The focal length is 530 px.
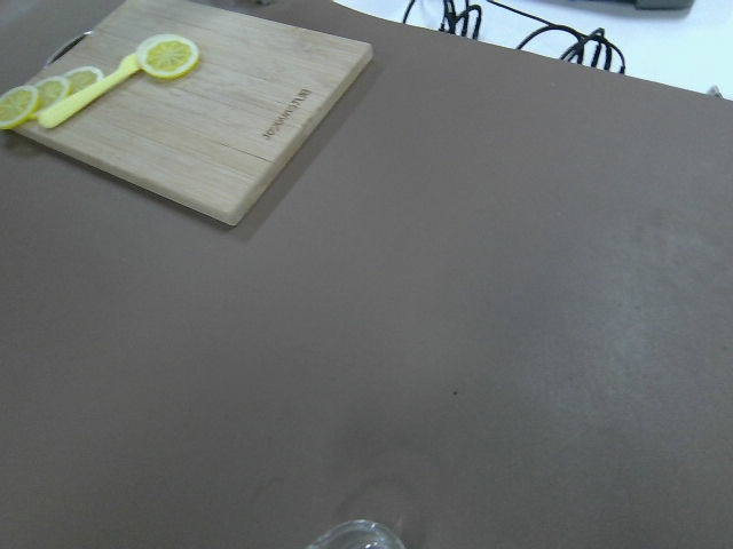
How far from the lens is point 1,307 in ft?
1.459

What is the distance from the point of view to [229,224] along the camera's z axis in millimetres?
461

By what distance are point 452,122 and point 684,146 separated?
0.196m

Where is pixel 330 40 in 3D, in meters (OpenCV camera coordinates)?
(-0.040, -0.248, 0.565)

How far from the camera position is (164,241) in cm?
46.2

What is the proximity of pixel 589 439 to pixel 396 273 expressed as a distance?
0.175 metres

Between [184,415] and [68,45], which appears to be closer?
[184,415]

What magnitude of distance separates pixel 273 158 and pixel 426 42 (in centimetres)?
22.8

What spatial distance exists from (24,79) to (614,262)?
695 millimetres

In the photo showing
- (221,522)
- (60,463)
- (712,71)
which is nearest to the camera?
(221,522)

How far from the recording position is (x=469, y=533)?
0.303 meters

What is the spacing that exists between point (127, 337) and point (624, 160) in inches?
16.82

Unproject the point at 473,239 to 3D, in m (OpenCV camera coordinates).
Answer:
(0.084, -0.026, 0.418)

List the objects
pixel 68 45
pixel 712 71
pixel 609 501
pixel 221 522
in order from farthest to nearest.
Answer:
1. pixel 68 45
2. pixel 712 71
3. pixel 221 522
4. pixel 609 501

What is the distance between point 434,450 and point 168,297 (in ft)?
0.790

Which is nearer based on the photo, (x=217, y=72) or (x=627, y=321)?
(x=627, y=321)

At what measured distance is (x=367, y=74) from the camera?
551 millimetres

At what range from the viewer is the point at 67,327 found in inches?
16.67

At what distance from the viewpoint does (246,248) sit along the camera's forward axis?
1.458 feet

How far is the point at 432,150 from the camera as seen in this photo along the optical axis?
48.0cm

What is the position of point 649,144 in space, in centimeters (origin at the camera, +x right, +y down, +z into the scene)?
(23.9, -10.9, 44.9)

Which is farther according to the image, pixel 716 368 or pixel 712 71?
pixel 712 71

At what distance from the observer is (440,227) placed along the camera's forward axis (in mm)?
430
